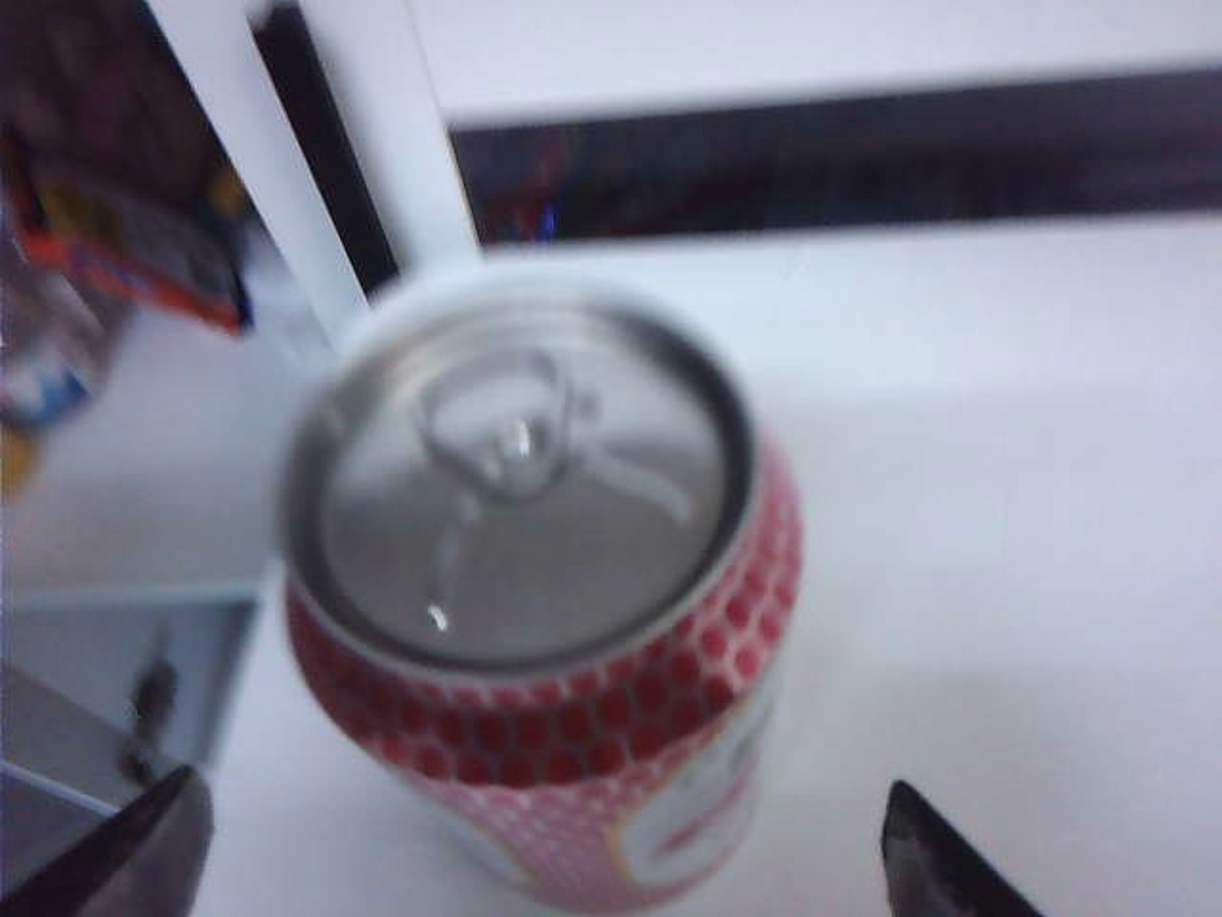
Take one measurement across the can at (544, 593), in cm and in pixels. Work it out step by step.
True size: about 5.9 cm
Edges: (284, 535), (781, 646)
Size in pixels = sqrt((781 - 284)^2 + (646 - 535)^2) = 509 px
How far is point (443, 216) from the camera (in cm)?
29.0
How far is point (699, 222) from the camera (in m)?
0.298
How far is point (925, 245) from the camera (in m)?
0.276
